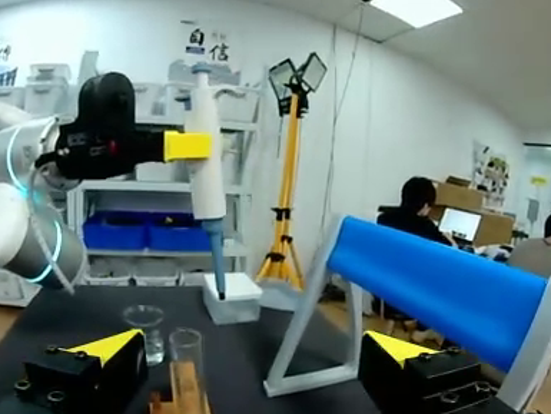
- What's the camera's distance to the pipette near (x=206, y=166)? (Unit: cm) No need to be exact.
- The camera is 27cm from the pipette near (x=206, y=166).
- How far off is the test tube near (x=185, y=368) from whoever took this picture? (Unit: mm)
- It's 170mm away.
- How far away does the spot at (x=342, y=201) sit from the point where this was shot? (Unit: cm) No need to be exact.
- I'd say 284cm.
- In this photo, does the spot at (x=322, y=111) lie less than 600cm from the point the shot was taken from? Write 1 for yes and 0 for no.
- 1
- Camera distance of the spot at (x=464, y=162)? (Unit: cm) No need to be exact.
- I'd estimate 351cm.
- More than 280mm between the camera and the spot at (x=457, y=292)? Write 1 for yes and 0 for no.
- 0
